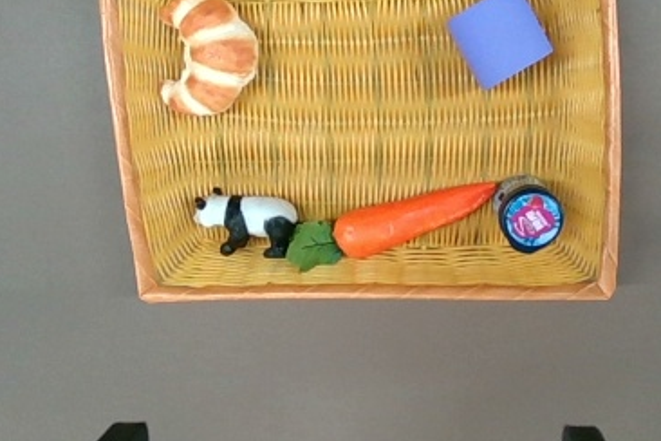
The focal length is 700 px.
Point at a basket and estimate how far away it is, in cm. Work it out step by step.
Location: (363, 112)
Edges: (114, 127), (618, 114)
Size in pixels = √((618 − 114)² + (127 − 114)²) = 504 px
Actual size ≈ 40.0 cm
Depth = focal length × actual size ÷ size in pixels = 700 × 40.0 ÷ 504 = 55.6 cm
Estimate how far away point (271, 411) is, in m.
0.67
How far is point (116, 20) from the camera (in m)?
0.55
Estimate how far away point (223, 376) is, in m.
0.66
